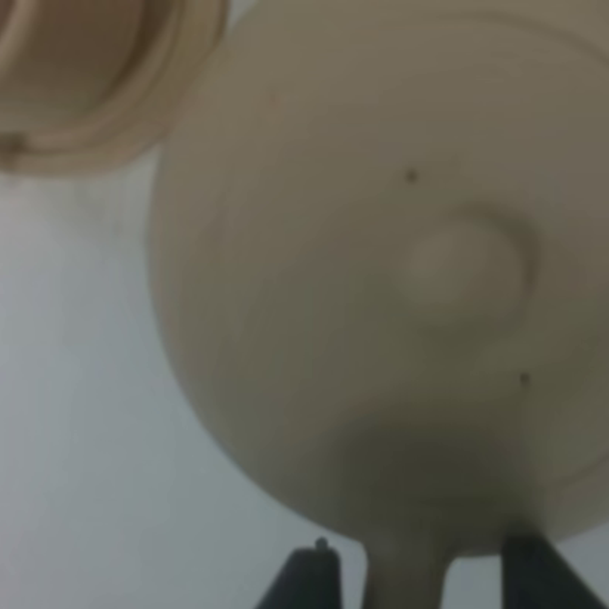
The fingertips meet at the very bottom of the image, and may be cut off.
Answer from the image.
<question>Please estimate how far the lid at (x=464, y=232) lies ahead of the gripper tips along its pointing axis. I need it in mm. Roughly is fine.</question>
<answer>14 mm</answer>
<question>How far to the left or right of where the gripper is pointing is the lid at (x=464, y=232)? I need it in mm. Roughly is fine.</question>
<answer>7 mm to the right</answer>
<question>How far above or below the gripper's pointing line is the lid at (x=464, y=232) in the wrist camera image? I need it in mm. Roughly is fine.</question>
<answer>45 mm up</answer>
